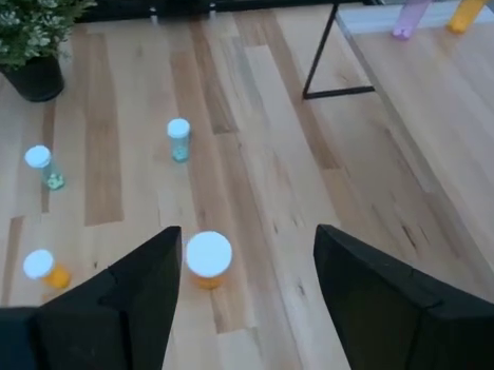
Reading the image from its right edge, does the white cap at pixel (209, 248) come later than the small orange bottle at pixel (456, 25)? yes
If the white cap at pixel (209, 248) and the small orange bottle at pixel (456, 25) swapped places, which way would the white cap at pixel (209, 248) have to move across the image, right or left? right
